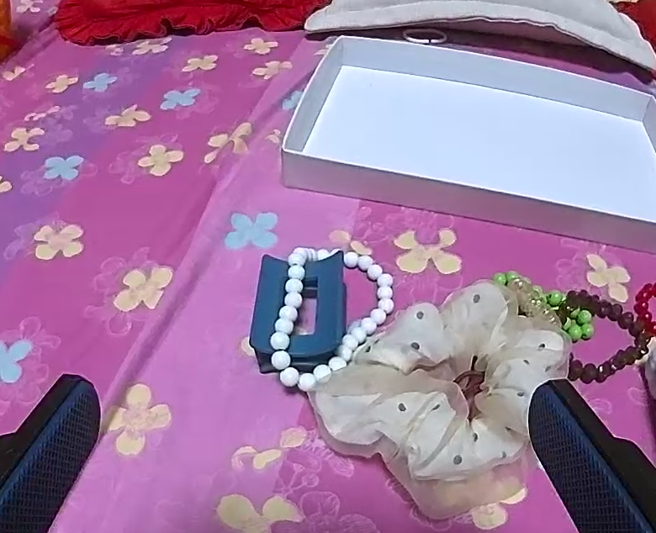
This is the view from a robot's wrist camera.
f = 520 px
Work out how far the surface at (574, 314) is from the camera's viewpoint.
29 centimetres.
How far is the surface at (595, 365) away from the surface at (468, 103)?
28 centimetres.
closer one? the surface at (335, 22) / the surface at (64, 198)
The surface at (64, 198).
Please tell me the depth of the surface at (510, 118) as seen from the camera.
45 centimetres.
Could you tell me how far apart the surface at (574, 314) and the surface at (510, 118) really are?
23 centimetres.
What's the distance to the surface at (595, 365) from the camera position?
28 centimetres.
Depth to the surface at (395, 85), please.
48 centimetres.
